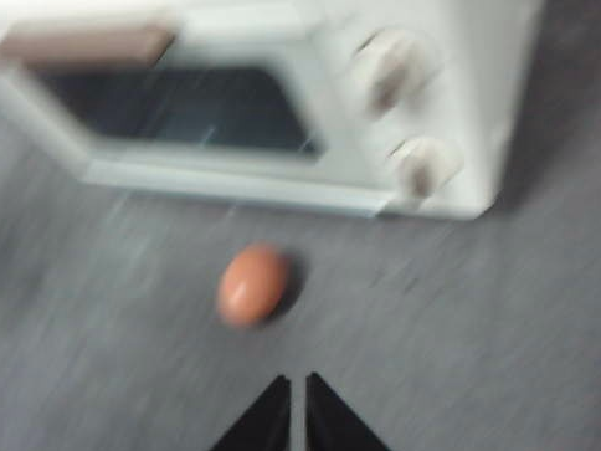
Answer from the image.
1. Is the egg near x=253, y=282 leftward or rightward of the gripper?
Left
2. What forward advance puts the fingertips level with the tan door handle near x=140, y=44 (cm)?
20.6 cm
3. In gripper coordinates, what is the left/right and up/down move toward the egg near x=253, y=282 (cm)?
2.9 cm to the left and 8.1 cm down
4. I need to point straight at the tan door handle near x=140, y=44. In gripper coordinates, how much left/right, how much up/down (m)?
0.080 m to the left and 0.069 m up
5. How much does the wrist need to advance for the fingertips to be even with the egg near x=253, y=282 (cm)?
24.2 cm
